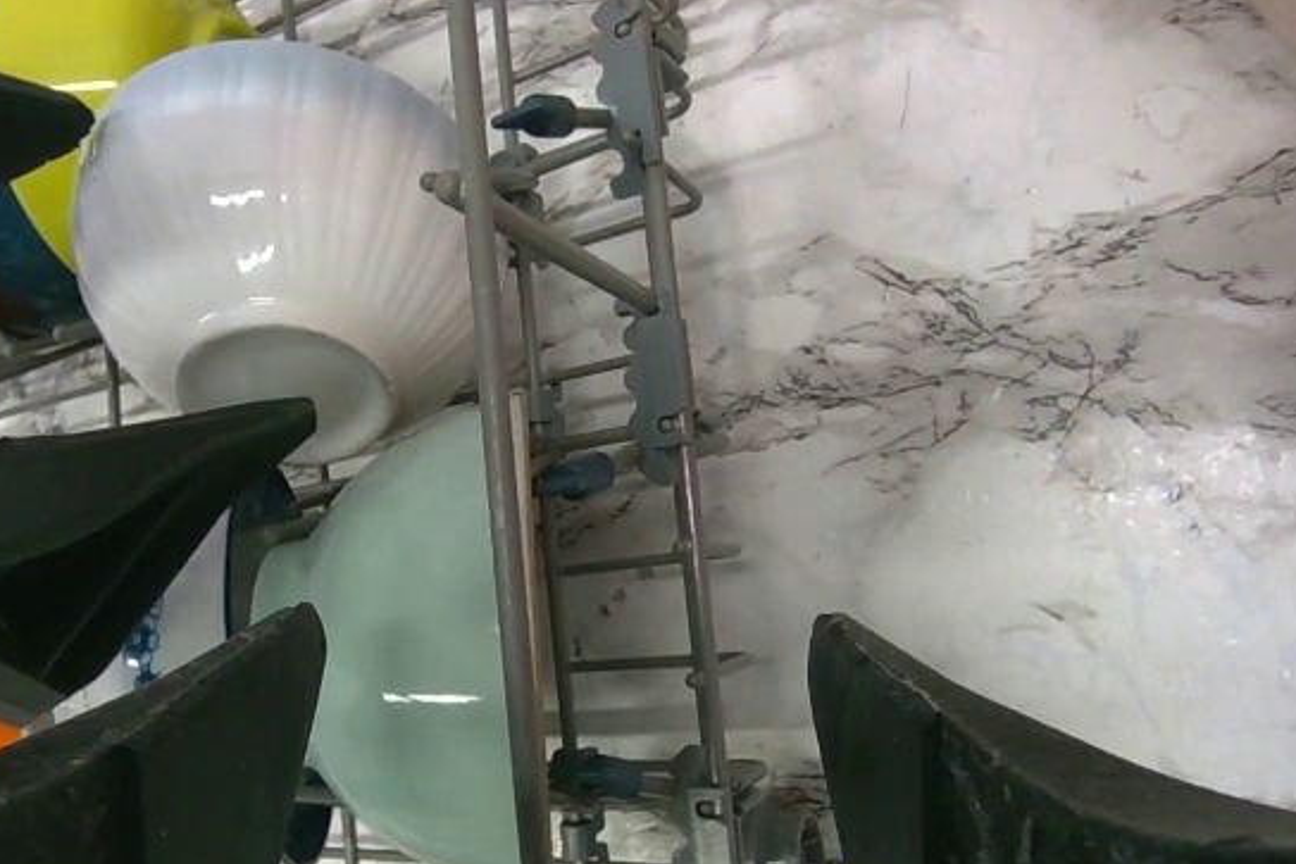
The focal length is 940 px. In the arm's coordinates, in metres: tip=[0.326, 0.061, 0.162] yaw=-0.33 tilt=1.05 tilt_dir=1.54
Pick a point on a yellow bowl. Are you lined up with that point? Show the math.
Yellow bowl: pixel (72, 20)
Spot straight below the gripper: (559, 638)
Error right in the image ≈ -0.165 m
Error up in the image ≈ 0.170 m
Image right, in the arm's axes = (cos(yaw), sin(yaw)) = (cos(-0.33), sin(-0.33)) = (0.946, -0.324)
Image up, in the arm's axes = (-sin(yaw), cos(yaw)) = (0.324, 0.946)
Move = error right × image right + error up × image up = -0.165 × (0.946, -0.324) + 0.170 × (0.324, 0.946) = (-0.101, 0.214) m
Target = tip + move = (0.326, 0.061) + (-0.101, 0.214) = (0.225, 0.275) m
Length of the move = √((-0.101)² + 0.214²) = 0.237 m
Lined up (within 0.02 m)? 0.237 ≥ 0.02, so no
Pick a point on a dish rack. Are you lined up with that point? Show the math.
Dish rack: pixel (749, 860)
Spot straight below the gripper: (559, 638)
Error right in the image ≈ 0.003 m
Error up in the image ≈ -0.053 m
Image right, in the arm's axes = (cos(yaw), sin(yaw)) = (cos(-0.33), sin(-0.33)) = (0.946, -0.324)
Image up, in the arm's axes = (-sin(yaw), cos(yaw)) = (0.324, 0.946)
Move = error right × image right + error up × image up = 0.003 × (0.946, -0.324) + (-0.053) × (0.324, 0.946) = (-0.014, -0.051) m
Target = tip + move = (0.326, 0.061) + (-0.014, -0.051) = (0.312, 0.010) m
Length of the move = √((-0.014)² + (-0.051)²) = 0.053 m
Lined up (within 0.02 m)? 0.053 ≥ 0.02, so no
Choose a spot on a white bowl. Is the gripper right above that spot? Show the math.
White bowl: pixel (268, 258)
Spot straight below the gripper: (559, 638)
Error right in the image ≈ -0.088 m
Error up in the image ≈ 0.086 m
Image right, in the arm's axes = (cos(yaw), sin(yaw)) = (cos(-0.33), sin(-0.33)) = (0.946, -0.324)
Image up, in the arm's axes = (-sin(yaw), cos(yaw)) = (0.324, 0.946)
Move = error right × image right + error up × image up = -0.088 × (0.946, -0.324) + 0.086 × (0.324, 0.946) = (-0.055, 0.110) m
Target = tip + move = (0.326, 0.061) + (-0.055, 0.110) = (0.271, 0.171) m
Length of the move = √((-0.055)² + 0.110²) = 0.123 m
Lined up (within 0.02 m)? 0.123 ≥ 0.02, so no
